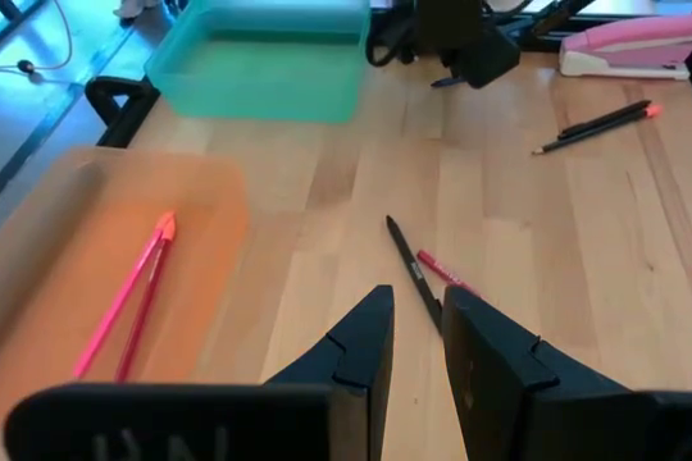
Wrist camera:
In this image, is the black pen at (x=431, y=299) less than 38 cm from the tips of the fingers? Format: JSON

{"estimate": true}

